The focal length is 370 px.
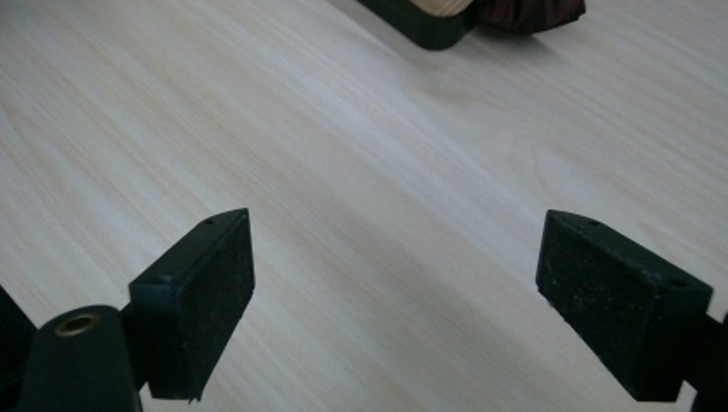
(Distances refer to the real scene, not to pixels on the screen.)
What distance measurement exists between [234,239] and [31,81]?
266mm

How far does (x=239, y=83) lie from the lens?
0.785 feet

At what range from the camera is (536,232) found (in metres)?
0.21

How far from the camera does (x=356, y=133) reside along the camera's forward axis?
227 millimetres

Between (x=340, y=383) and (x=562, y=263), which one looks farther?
(x=340, y=383)

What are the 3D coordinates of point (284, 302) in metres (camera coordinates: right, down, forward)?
(-0.043, 0.053, 0.202)

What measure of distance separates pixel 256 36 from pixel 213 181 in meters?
0.10

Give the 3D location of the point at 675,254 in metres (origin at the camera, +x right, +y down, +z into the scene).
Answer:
(0.170, 0.027, 0.201)

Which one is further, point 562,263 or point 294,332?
point 294,332

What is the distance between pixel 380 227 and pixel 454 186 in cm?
4.9

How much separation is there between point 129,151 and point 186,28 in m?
0.09

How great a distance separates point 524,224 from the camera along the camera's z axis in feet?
0.68

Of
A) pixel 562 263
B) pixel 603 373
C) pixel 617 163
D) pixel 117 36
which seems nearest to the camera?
pixel 562 263

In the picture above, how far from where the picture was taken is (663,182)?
212 mm

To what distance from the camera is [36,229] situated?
0.717ft

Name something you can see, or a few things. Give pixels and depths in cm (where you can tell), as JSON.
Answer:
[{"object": "tray", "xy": [424, 26], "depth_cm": 21.9}, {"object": "bow tie", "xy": [534, 12]}]

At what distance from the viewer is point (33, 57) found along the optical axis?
0.25 meters

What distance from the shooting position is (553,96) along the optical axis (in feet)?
0.75
